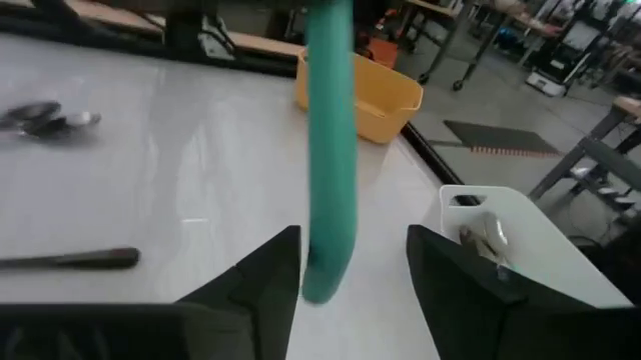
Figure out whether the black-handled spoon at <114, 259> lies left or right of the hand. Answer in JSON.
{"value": "left"}

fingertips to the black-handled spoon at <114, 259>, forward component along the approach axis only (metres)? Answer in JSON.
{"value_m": 0.116}

